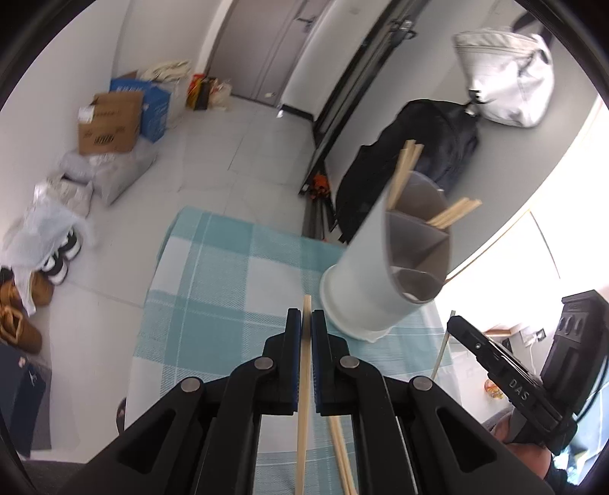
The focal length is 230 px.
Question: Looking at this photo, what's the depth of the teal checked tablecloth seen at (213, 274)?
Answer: 246 mm

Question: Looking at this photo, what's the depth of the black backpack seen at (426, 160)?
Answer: 404 mm

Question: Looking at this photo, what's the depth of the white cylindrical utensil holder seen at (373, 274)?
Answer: 208 mm

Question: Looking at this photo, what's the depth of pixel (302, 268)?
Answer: 310 mm

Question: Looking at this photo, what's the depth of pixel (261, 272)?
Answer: 278 mm

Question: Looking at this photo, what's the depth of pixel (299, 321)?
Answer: 109 mm

